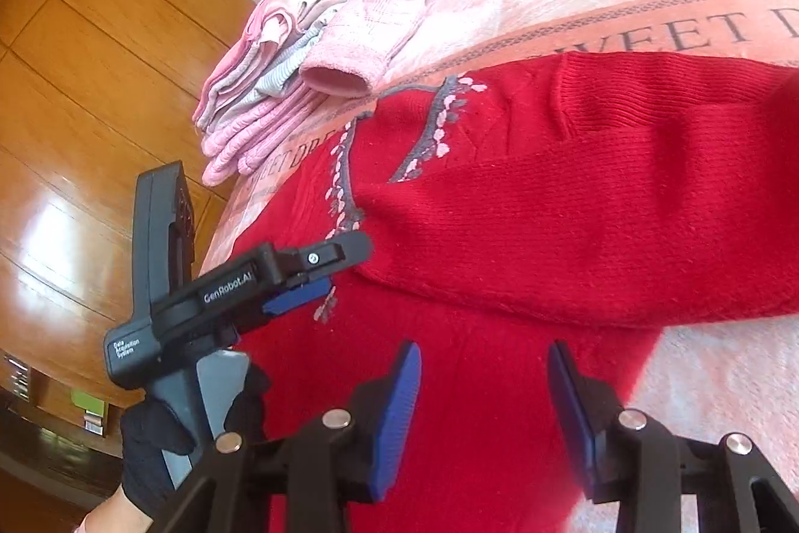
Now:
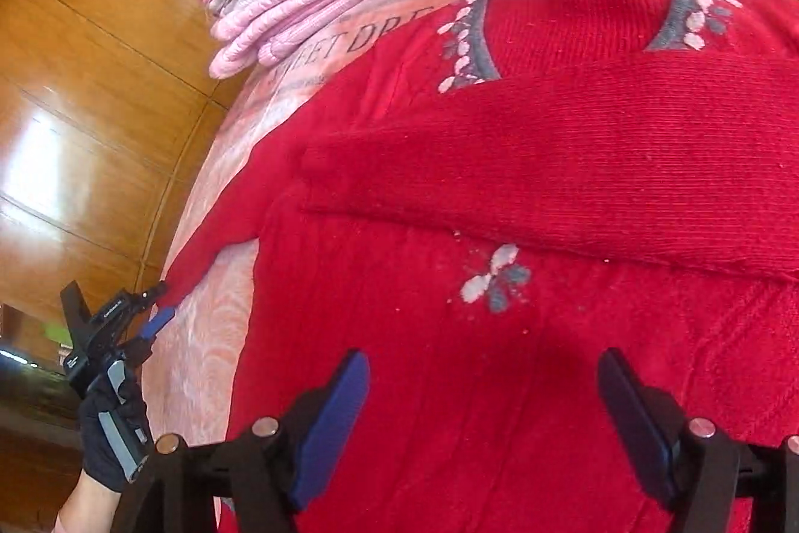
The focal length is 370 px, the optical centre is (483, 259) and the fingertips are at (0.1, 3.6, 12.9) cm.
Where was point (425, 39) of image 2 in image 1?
[324, 159]
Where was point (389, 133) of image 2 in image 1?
[304, 233]
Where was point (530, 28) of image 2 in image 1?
[370, 146]
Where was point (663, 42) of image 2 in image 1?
[422, 142]
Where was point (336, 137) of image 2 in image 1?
[280, 235]
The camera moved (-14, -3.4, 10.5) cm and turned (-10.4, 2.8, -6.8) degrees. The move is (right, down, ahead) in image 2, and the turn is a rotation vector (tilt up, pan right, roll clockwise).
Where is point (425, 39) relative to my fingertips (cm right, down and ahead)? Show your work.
Match in image 1: (324, 159)
Lens distortion: too large to triangulate
Depth by eye ~ 24.9 cm
Right of the camera ~ -4.5 cm
Down from the camera ~ -17.1 cm
From the fingertips = (right, down, depth) - fingertips = (-4.5, -17.1, 24.9) - (0.1, 3.6, 12.9) = (-4.6, -20.7, 12.0) cm
If I closed now, would that point be between the fingertips? no
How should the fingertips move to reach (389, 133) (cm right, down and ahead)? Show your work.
Match in image 1: (304, 233)
Lens distortion: too large to triangulate
Depth by eye ~ 21.1 cm
Right of the camera ~ -5.7 cm
Down from the camera ~ -7.7 cm
From the fingertips = (right, down, depth) - fingertips = (-5.7, -7.7, 21.1) - (0.1, 3.6, 12.9) = (-5.8, -11.3, 8.2) cm
If I closed now, would that point be between the fingertips? no
